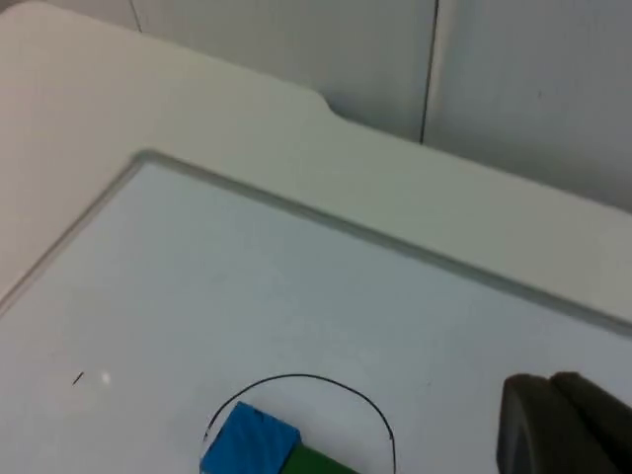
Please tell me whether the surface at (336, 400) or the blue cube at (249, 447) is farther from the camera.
surface at (336, 400)

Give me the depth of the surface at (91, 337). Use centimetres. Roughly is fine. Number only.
53

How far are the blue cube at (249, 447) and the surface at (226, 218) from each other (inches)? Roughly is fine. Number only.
10

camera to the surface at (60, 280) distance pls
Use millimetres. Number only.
567

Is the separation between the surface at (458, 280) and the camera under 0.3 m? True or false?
false

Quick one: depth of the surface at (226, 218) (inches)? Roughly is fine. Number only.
24

